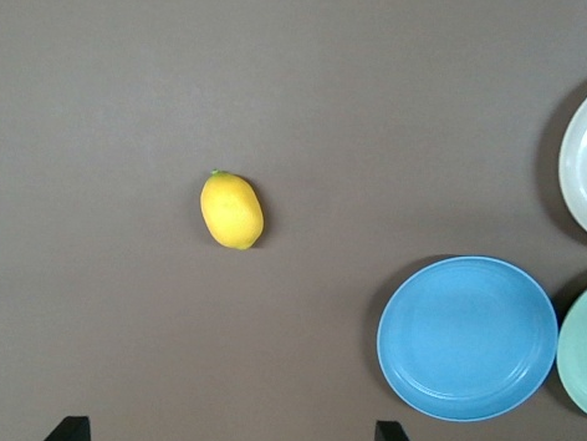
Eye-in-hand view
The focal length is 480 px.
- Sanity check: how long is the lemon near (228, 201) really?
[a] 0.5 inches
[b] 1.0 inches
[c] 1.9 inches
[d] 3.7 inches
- [d]
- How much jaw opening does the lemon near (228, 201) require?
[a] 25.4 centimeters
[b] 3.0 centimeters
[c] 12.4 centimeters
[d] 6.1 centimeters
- [d]
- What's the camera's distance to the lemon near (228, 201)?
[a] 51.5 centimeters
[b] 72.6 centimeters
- [a]
